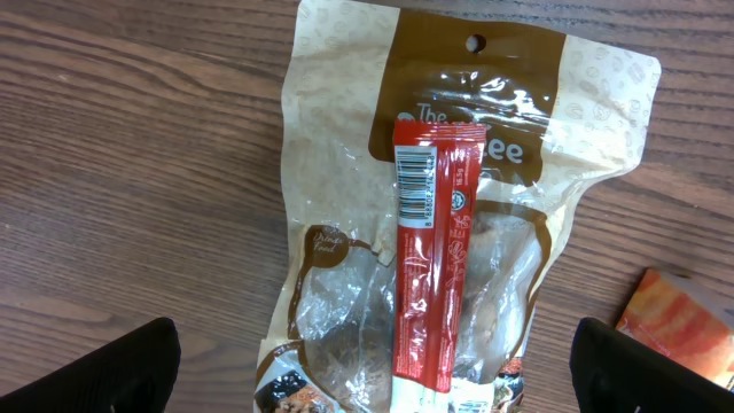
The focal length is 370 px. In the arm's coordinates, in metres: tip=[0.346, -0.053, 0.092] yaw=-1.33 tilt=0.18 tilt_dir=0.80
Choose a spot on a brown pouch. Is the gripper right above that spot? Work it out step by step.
Brown pouch: pixel (343, 115)
Spot straight below the gripper: (382, 236)
Gap right in the picture ≈ -0.017 m
Gap up in the picture ≈ 0.051 m
Picture right, in the arm's axes = (cos(yaw), sin(yaw)) = (cos(-1.33), sin(-1.33)) = (0.238, -0.971)
Picture up, in the arm's axes = (-sin(yaw), cos(yaw)) = (0.971, 0.238)
Move = gap right × picture right + gap up × picture up = -0.017 × (0.238, -0.971) + 0.051 × (0.971, 0.238) = (0.045, 0.029) m
Goal = tip + move = (0.346, -0.053) + (0.045, 0.029) = (0.391, -0.024) m
Length of the move = √(0.045² + 0.029²) = 0.054 m
Lined up (within 0.02 m)? 0.054 ≥ 0.02, so no
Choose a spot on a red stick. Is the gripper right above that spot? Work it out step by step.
Red stick: pixel (427, 264)
Spot straight below the gripper: (382, 236)
Gap right in the picture ≈ 0.020 m
Gap up in the picture ≈ -0.008 m
Picture right, in the arm's axes = (cos(yaw), sin(yaw)) = (cos(-1.33), sin(-1.33)) = (0.238, -0.971)
Picture up, in the arm's axes = (-sin(yaw), cos(yaw)) = (0.971, 0.238)
Move = gap right × picture right + gap up × picture up = 0.020 × (0.238, -0.971) + (-0.008) × (0.971, 0.238) = (-0.003, -0.021) m
Goal = tip + move = (0.346, -0.053) + (-0.003, -0.021) = (0.343, -0.074) m
Length of the move = √((-0.003)² + (-0.021)²) = 0.021 m
Lined up (within 0.02 m)? 0.021 ≥ 0.02, so no
